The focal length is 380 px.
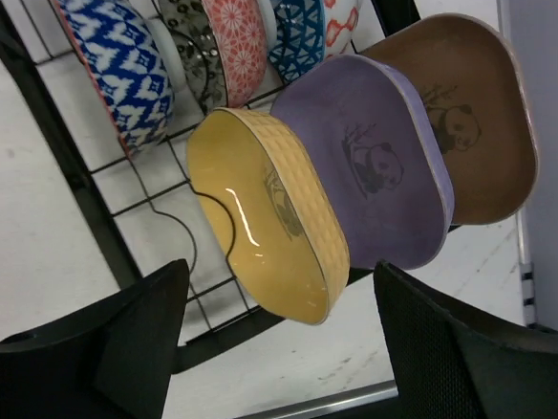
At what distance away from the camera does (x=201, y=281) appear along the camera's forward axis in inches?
13.12

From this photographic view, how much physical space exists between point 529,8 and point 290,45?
277mm

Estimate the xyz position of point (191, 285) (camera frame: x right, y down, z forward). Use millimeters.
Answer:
(-77, 67, 332)

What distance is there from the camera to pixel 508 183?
0.798ft

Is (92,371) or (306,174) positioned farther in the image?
(306,174)

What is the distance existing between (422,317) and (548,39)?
15.05 inches

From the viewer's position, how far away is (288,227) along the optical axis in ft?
0.869

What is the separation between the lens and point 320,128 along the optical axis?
291mm

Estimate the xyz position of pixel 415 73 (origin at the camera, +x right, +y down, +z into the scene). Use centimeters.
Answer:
(10.3, -10.3, 28.2)

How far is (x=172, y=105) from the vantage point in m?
0.248

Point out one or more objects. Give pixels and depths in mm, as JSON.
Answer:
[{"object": "brown plate", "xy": [475, 121], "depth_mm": 262}, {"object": "lavender plate", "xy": [370, 161], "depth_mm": 273}, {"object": "pink-red bowl", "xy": [237, 35], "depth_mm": 218}, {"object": "dish rack", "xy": [94, 198], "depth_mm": 276}, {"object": "yellow plate", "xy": [266, 237], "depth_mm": 286}]

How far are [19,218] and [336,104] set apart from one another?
0.268m

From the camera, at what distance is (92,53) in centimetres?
19.9

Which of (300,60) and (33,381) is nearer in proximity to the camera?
(33,381)

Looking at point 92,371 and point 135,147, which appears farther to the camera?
point 135,147

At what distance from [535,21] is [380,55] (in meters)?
0.204

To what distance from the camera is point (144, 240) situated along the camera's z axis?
12.68 inches

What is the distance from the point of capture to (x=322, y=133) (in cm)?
29.3
